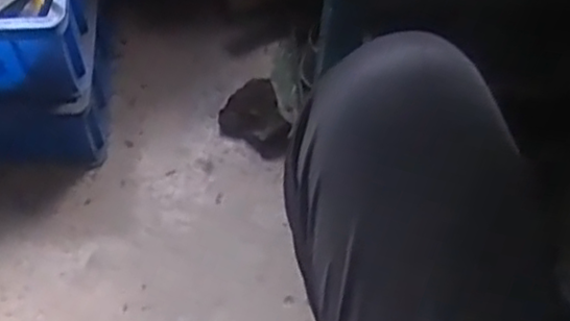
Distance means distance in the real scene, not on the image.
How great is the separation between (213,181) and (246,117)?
0.11 m

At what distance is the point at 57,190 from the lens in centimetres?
98.7

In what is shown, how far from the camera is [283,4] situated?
1113 millimetres

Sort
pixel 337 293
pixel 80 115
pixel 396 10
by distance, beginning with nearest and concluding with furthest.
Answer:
1. pixel 337 293
2. pixel 396 10
3. pixel 80 115

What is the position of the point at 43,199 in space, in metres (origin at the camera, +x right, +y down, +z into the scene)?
(-0.333, 0.054, 0.980)

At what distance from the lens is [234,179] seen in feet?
3.30

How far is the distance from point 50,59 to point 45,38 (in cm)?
3.6

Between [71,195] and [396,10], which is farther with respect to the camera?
[71,195]

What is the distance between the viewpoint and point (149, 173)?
3.330ft

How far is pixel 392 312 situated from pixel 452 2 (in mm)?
361

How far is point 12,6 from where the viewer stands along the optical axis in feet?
2.99

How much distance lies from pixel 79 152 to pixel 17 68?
16.6 centimetres

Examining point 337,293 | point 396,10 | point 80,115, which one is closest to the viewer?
point 337,293

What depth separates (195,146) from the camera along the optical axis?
103.6cm

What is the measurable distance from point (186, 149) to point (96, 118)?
133 millimetres

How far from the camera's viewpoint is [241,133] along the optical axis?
3.418 ft

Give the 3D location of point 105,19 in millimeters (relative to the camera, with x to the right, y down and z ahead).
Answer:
(-273, -215, 1102)

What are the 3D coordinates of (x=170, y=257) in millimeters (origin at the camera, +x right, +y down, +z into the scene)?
(-152, 130, 949)

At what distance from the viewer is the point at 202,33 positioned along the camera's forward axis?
113.4 cm

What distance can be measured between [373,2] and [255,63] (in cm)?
39.6

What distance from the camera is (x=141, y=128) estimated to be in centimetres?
105.9

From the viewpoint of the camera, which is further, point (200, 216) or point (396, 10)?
point (200, 216)

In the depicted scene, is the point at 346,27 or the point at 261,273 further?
the point at 261,273
